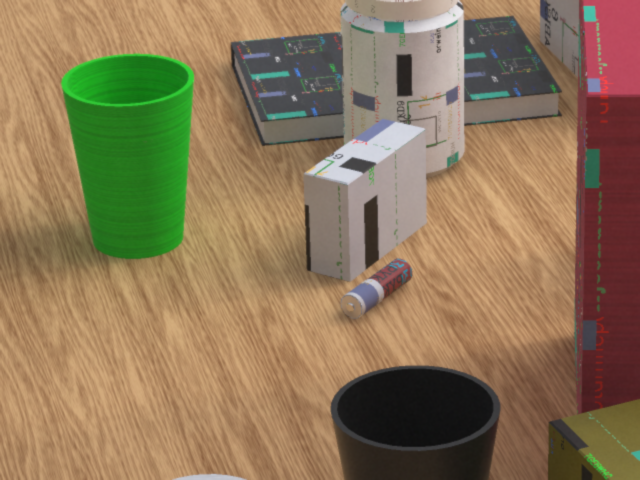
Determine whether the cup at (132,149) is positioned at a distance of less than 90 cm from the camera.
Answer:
No.
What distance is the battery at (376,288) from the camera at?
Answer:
147 cm.
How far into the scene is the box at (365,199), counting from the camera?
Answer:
149 cm.
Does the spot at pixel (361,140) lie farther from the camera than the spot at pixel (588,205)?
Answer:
Yes.
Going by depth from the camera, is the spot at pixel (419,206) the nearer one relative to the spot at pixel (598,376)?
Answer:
No.
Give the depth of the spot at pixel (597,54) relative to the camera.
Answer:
124 cm.
